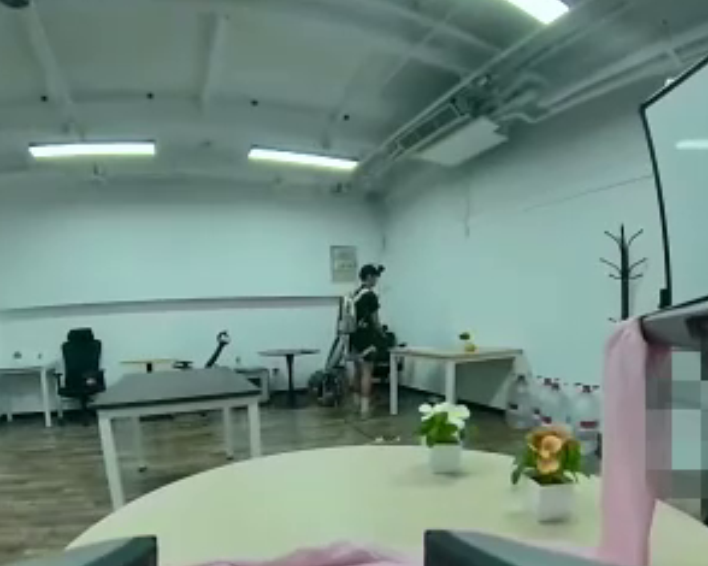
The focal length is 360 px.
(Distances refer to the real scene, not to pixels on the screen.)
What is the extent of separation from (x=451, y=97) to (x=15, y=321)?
17.862 feet

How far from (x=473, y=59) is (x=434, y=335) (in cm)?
312.0

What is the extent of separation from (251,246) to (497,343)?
3.309 metres

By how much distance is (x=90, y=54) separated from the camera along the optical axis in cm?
244.4

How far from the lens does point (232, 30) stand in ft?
8.782

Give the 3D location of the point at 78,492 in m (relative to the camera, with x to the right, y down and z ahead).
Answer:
(-1.783, 1.313, 1.682)

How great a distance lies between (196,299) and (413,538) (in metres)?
4.596

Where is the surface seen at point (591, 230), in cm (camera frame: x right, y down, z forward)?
(201.4, -50.9, 296.4)

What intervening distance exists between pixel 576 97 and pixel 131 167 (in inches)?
178.91

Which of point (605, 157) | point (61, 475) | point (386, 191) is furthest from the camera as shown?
point (386, 191)

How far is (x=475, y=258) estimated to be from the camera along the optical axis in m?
4.191

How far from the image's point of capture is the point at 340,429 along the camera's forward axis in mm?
3330

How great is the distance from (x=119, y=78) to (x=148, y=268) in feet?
7.507

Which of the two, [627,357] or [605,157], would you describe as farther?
[605,157]

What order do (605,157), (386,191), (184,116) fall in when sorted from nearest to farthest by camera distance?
1. (605,157)
2. (184,116)
3. (386,191)

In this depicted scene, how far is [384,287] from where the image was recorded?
18.870 ft

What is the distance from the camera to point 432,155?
158.14 inches

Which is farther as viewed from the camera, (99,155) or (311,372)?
(311,372)

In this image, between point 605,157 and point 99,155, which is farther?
point 99,155

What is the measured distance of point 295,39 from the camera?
2.915 meters

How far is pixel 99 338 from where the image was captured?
3.865 meters

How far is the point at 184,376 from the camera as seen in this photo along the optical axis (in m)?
2.076

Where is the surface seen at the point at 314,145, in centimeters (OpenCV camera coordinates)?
(-43.0, -161.9, 425.4)
